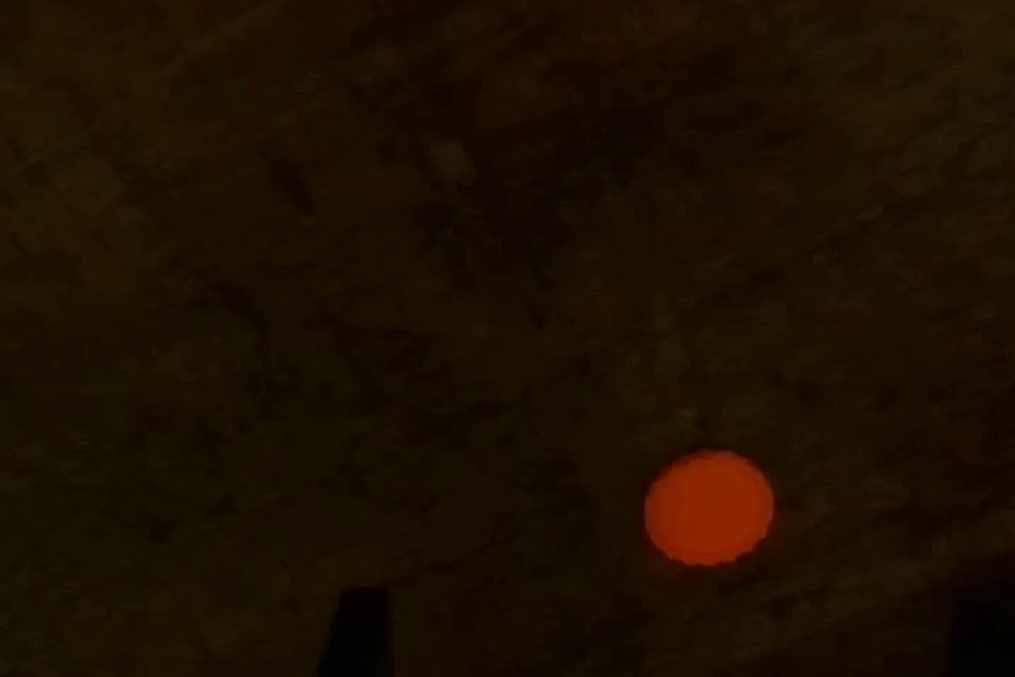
the orange chip at column 711, row 503 width across ... 0.032 m.
